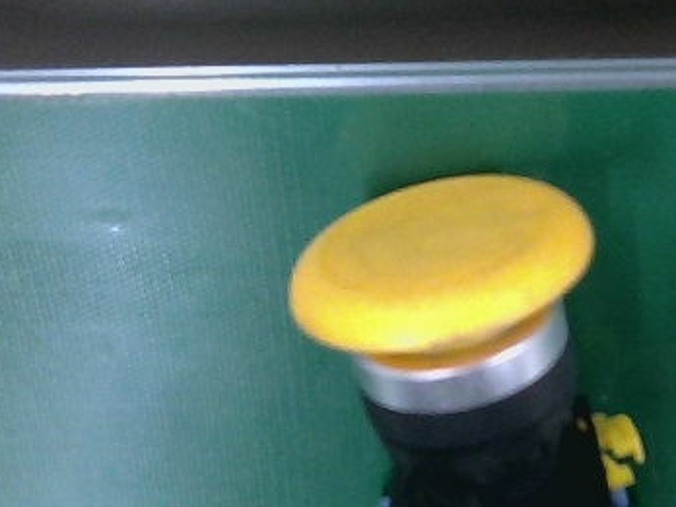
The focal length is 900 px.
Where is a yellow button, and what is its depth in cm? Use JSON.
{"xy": [436, 267], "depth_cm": 11.9}
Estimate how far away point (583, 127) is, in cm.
13.1
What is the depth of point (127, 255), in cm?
14.1
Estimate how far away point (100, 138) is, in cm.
13.6
